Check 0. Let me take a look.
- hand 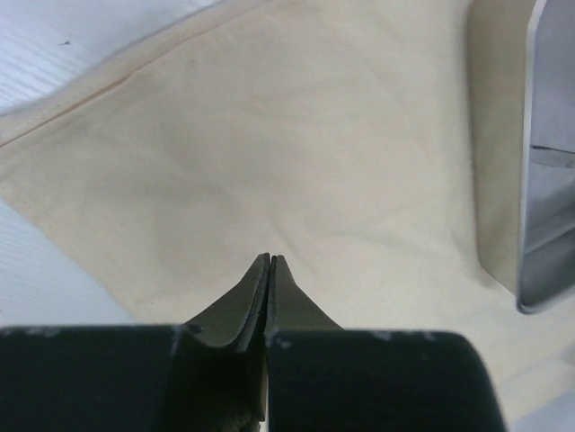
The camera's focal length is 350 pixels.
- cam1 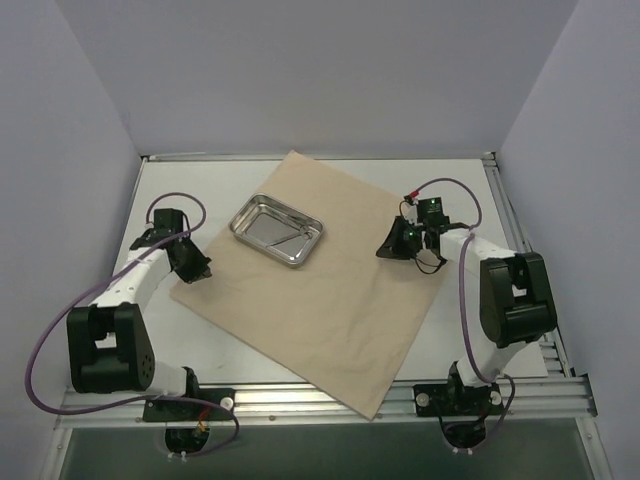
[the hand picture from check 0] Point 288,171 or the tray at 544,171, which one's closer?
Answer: point 288,171
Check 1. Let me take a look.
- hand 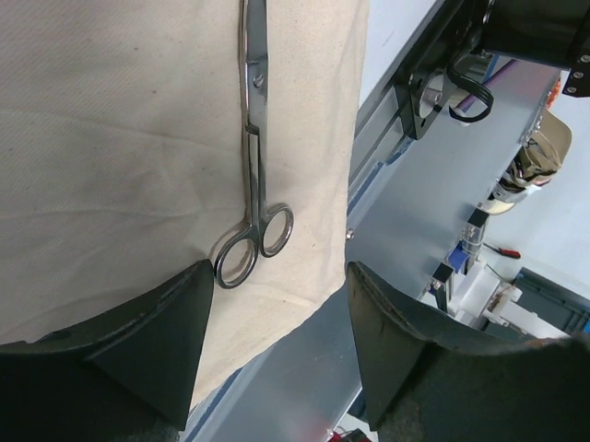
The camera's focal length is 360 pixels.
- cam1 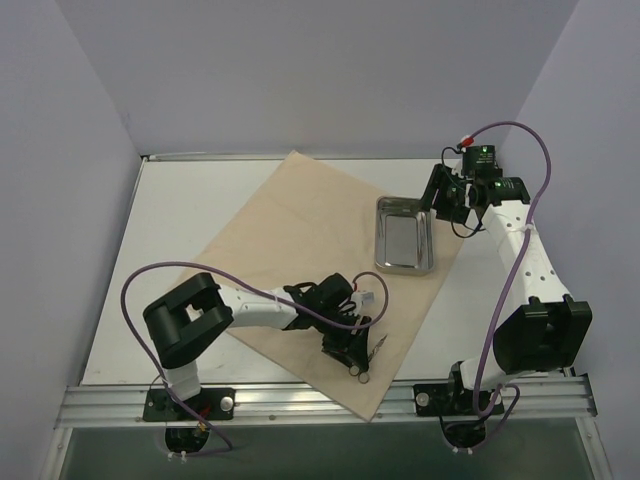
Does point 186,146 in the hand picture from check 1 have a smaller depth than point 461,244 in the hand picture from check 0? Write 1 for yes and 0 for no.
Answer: 1
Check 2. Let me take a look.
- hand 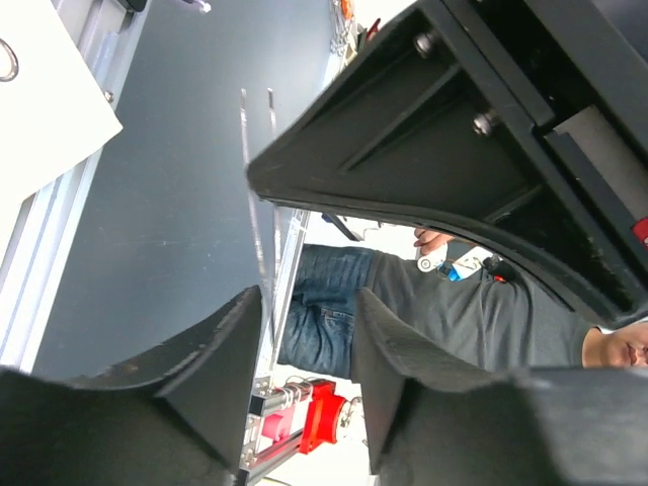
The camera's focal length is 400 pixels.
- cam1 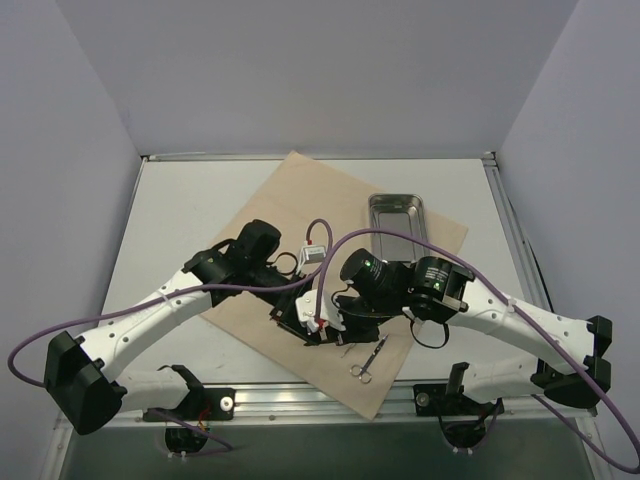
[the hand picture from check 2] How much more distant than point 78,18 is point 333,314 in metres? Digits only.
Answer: 0.692
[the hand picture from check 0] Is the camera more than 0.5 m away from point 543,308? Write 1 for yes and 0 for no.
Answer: 0
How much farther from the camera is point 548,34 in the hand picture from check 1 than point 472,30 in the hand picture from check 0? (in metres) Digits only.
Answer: 0.029
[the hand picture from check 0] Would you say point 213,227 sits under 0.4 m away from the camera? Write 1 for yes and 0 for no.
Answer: 1
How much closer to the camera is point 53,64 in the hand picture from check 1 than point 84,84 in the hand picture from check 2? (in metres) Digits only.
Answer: 0.231
